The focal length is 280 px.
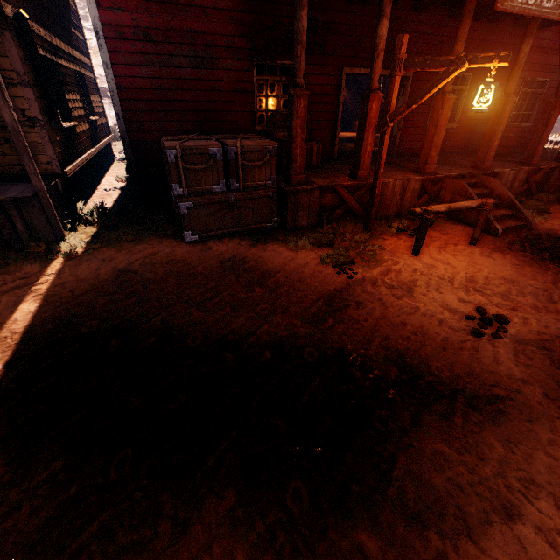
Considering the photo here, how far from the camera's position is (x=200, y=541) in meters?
1.82

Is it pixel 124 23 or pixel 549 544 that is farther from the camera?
pixel 124 23

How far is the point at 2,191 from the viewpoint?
517 cm

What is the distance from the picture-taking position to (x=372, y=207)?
5859mm

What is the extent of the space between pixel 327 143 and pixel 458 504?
8759mm

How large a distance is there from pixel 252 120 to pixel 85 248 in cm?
521

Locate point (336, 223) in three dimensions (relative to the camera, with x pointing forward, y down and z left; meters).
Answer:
(6.54, -1.32, -1.32)

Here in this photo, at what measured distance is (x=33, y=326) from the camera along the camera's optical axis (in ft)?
11.7

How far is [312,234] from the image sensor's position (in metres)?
5.97

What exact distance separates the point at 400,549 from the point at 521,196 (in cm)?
1097

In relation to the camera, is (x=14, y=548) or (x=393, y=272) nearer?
(x=14, y=548)

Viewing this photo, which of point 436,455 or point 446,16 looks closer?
point 436,455

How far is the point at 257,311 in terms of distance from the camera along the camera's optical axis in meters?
3.87

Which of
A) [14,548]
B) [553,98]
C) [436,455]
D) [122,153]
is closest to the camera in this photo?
[14,548]

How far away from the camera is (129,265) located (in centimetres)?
493

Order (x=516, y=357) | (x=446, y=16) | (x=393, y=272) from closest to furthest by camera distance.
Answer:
(x=516, y=357) < (x=393, y=272) < (x=446, y=16)

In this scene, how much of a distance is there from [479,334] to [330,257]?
2529 mm

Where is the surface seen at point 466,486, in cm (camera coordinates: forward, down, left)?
(211, 155, -140)

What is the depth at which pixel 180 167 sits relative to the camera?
199 inches

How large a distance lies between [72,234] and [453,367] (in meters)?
7.02

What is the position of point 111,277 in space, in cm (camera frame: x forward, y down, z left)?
(457, -4, 275)

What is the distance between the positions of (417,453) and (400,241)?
14.6 ft

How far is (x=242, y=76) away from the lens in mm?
6957
